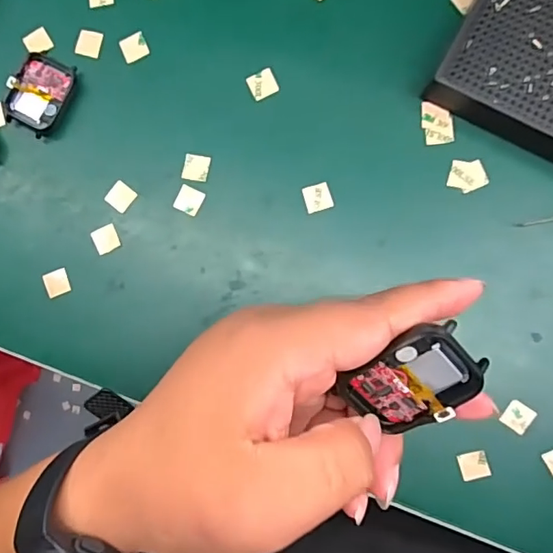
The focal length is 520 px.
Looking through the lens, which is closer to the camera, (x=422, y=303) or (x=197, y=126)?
(x=422, y=303)

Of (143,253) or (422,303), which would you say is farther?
(143,253)

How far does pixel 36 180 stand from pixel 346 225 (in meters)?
0.20

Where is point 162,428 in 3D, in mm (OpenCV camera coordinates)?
(-40, 52, 170)

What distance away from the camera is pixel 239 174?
31.9 centimetres

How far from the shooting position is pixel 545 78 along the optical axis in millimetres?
314

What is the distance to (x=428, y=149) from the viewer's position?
0.32 metres

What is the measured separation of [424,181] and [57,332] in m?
0.24

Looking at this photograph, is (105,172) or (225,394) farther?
(105,172)

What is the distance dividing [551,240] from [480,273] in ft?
0.14

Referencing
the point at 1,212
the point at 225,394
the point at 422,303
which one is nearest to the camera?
the point at 225,394

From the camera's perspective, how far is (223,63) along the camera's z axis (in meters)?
0.32

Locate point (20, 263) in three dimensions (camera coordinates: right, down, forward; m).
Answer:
(-0.164, -0.008, 0.311)

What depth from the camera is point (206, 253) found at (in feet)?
1.03

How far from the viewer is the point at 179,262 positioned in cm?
31.2

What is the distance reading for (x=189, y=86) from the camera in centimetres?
32.3

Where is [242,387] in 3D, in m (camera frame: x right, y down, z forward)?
(-0.012, 0.036, 0.164)

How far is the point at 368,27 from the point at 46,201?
22.3cm

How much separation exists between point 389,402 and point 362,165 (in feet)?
0.55

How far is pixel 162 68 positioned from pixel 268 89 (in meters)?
0.07

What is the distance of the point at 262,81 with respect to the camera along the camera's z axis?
12.74 inches

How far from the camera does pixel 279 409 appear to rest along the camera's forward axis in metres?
0.17

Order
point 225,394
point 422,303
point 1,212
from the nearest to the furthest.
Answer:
point 225,394 < point 422,303 < point 1,212
